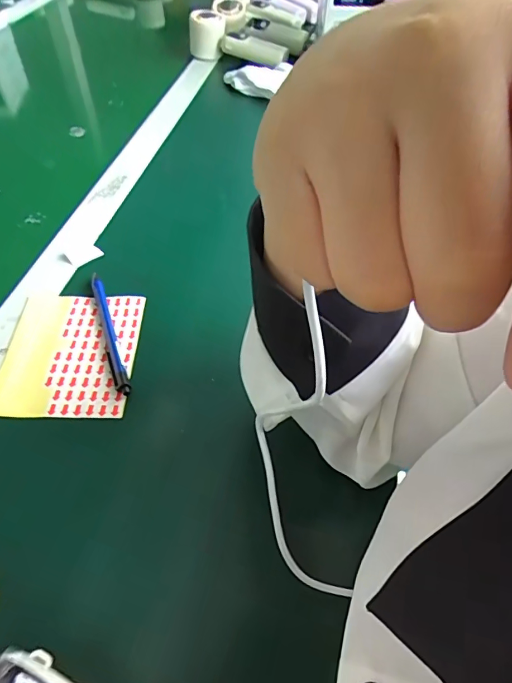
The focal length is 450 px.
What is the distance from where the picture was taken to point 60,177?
3.525 ft

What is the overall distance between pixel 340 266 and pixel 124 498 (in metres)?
0.270

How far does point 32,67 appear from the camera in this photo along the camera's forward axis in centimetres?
104.0

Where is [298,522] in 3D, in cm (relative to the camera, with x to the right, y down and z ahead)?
(2.4, 10.1, 24.9)

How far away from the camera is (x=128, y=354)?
1.177 ft

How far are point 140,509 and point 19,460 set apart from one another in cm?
9.0

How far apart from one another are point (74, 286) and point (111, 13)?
3.099ft

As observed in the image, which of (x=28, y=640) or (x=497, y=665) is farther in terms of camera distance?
(x=28, y=640)

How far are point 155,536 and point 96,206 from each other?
344 mm

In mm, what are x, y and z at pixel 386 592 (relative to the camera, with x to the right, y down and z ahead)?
(62, 120, 213)

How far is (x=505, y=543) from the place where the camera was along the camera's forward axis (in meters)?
0.170

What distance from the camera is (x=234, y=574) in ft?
0.986

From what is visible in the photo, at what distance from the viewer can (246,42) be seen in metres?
0.729

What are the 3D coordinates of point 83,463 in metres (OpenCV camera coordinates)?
(-0.121, 0.086, 0.314)

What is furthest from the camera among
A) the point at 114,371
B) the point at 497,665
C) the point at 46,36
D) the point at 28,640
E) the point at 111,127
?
the point at 111,127

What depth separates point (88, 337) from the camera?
0.369m

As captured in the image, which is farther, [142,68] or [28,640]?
[142,68]

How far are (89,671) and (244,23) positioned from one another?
0.899 metres

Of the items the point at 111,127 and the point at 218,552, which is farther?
the point at 111,127

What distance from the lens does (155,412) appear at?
325 mm

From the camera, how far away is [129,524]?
30.7cm

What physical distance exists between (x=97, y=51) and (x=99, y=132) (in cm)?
18.8

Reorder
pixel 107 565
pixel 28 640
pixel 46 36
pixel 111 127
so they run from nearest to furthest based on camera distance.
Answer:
1. pixel 28 640
2. pixel 107 565
3. pixel 46 36
4. pixel 111 127
